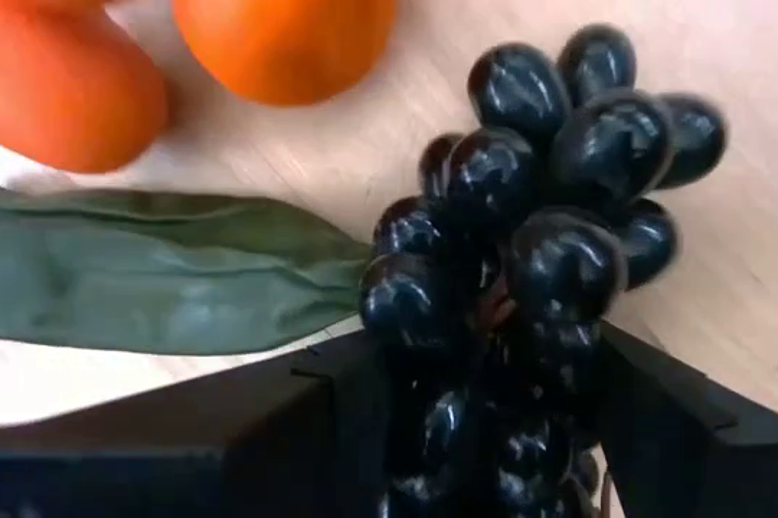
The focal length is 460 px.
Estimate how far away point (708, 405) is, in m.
0.06
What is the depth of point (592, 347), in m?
0.08
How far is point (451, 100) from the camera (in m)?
0.11
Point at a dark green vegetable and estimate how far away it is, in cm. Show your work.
Pixel: (144, 272)
Edge pixels: (173, 352), (180, 194)
Apparent size = √((180 − 173)² + (352 − 194)²) = 158 px
Actual size ≈ 4.1 cm
Distance = focal length × actual size ÷ apparent size = 460 × 4.1 ÷ 158 = 11.9 cm
